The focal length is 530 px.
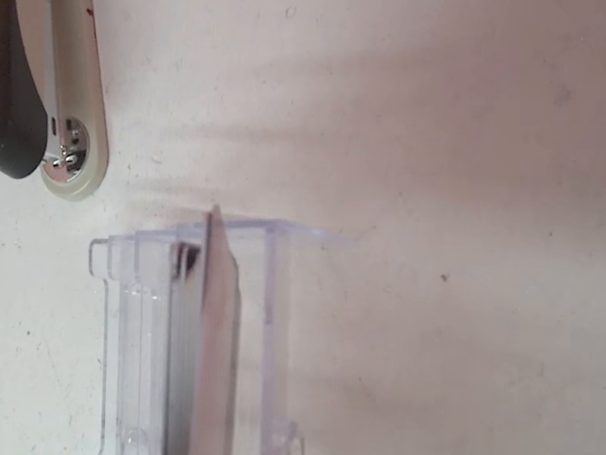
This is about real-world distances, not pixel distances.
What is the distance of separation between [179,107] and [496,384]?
148 mm

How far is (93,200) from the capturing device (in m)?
0.232

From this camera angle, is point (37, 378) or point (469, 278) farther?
point (37, 378)

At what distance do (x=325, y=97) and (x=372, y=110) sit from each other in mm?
17

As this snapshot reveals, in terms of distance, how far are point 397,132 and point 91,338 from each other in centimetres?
15.1

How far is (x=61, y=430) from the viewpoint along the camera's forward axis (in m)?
0.229

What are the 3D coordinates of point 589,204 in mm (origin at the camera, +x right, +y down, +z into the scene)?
(78, -6, 187)

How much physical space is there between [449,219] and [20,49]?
16.6 centimetres

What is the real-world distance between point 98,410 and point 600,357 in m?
0.182

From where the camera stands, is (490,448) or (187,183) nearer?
(490,448)

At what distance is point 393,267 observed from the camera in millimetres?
198

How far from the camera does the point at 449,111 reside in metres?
0.198

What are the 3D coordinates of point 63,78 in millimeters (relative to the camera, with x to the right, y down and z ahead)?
(-110, -66, 227)

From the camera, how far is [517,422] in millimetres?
187

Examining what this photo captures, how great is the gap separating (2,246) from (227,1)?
0.519 feet

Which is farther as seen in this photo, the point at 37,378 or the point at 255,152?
the point at 37,378

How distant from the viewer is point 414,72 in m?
0.202

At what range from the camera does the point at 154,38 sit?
22.8cm

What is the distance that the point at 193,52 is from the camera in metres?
0.223

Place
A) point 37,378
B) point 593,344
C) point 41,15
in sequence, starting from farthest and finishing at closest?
point 37,378 → point 41,15 → point 593,344

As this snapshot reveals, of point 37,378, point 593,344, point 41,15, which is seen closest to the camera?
point 593,344

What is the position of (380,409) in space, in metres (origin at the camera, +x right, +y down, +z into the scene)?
(0.024, 0.059, 0.196)

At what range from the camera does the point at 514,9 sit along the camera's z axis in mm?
196
